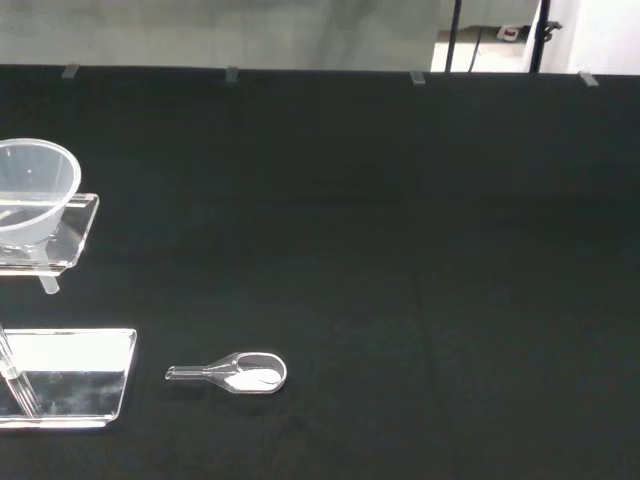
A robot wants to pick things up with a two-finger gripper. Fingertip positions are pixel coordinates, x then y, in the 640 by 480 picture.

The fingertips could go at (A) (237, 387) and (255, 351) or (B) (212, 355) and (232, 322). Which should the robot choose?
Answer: A

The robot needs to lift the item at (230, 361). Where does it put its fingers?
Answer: [[240, 388], [255, 350]]

